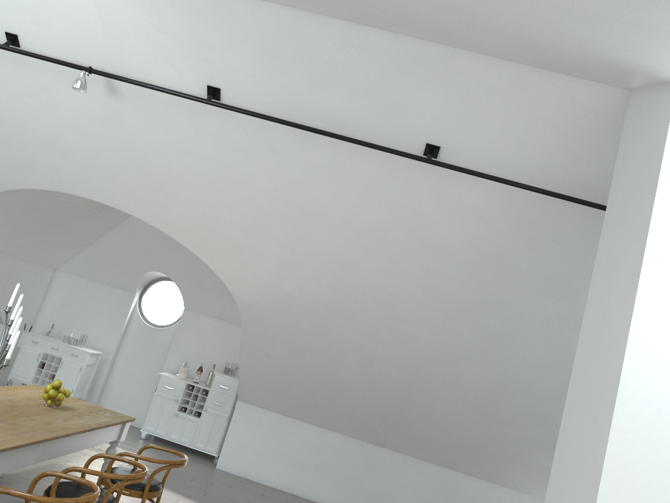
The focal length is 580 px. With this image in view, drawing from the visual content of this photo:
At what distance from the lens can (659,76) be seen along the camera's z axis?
329 centimetres

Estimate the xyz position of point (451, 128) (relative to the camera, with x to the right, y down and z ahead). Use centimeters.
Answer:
(91, -82, 454)

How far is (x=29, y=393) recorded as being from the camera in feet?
16.1

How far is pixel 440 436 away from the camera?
719cm

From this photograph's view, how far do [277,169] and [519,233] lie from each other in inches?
86.6

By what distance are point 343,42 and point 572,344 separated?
3.61 meters

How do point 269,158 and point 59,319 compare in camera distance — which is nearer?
point 269,158

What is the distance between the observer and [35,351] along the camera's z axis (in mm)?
8241

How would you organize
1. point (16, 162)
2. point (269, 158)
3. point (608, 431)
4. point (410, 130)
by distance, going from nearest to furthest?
point (608, 431)
point (410, 130)
point (269, 158)
point (16, 162)

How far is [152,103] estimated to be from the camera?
5.15 meters

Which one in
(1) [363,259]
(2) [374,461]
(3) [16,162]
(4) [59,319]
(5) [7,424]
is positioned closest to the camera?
(5) [7,424]

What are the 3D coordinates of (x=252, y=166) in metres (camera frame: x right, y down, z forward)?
(-0.76, -0.62, 5.29)

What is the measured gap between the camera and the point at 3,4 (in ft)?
16.1

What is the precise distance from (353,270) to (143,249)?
4011 mm

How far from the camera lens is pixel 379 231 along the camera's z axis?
5382 millimetres

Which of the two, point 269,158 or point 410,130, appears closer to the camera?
point 410,130

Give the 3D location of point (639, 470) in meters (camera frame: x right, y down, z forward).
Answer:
(1.48, 1.14, 2.81)

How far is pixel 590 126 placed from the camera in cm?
424

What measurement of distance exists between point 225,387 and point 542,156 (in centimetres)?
554

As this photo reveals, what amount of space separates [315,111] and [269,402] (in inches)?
175

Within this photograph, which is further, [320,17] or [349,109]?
[349,109]

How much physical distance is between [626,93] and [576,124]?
382 millimetres

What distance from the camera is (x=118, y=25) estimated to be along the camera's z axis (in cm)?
474
